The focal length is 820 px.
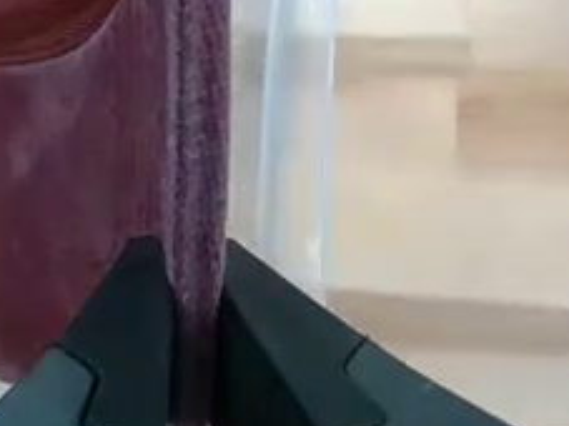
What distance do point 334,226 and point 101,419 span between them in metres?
0.26

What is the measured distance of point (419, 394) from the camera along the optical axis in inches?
2.77

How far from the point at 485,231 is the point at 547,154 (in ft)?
0.12

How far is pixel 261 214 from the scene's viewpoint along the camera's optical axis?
1.057 feet

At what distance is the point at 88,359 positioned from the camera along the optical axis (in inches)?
2.78

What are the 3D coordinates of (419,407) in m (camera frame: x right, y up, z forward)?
(0.010, -0.015, 0.068)

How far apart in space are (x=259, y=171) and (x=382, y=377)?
25.6cm

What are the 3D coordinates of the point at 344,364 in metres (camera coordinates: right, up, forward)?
(0.005, -0.013, 0.074)

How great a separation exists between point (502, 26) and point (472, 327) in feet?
0.38

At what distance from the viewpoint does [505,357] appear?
30.8cm

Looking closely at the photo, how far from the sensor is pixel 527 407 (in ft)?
1.00

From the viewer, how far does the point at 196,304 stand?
96 millimetres

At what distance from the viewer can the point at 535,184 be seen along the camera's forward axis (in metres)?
0.32

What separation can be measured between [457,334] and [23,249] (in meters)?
0.19

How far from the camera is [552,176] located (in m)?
0.32

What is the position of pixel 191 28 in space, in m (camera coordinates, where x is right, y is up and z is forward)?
(-0.011, 0.021, 0.092)

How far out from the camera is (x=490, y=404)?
1.001 feet

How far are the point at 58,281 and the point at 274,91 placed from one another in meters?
0.19
